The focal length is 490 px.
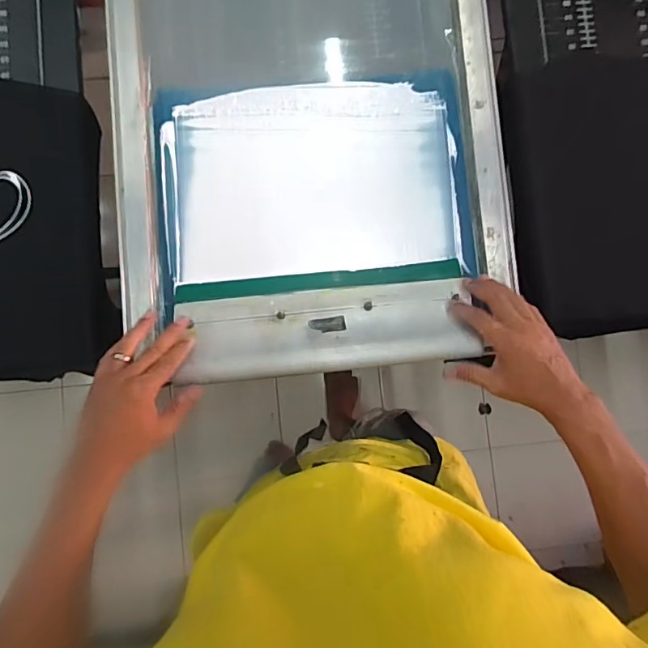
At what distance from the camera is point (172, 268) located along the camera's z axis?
0.586 m

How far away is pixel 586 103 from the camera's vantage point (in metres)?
0.698

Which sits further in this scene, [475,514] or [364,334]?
[364,334]

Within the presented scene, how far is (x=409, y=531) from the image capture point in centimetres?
34.0

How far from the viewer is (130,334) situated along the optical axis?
507 millimetres

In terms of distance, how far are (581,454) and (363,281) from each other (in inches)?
11.43

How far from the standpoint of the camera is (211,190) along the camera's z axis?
59.9 centimetres

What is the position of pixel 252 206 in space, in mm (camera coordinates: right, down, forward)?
(-89, -146, 605)

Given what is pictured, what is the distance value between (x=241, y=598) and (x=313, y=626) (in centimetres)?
5.8

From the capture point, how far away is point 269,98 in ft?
1.994

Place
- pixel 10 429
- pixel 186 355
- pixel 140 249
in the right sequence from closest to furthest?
pixel 186 355 → pixel 140 249 → pixel 10 429

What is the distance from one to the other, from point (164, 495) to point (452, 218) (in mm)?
1072

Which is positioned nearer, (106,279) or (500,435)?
(106,279)

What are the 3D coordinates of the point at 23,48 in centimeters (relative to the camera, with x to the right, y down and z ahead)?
(-37.2, -34.1, 60.0)

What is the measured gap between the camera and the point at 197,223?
1.953 ft

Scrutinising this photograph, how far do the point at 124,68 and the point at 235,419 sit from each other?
0.944 m

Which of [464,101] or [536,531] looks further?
[536,531]

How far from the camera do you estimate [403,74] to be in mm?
618

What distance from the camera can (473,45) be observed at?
598mm

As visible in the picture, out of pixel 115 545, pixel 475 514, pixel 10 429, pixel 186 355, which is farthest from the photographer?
pixel 10 429

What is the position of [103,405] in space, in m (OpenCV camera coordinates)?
(-0.211, 0.078, 0.466)

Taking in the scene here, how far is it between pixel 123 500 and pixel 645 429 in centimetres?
144.3

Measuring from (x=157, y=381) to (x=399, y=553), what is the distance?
0.287 m
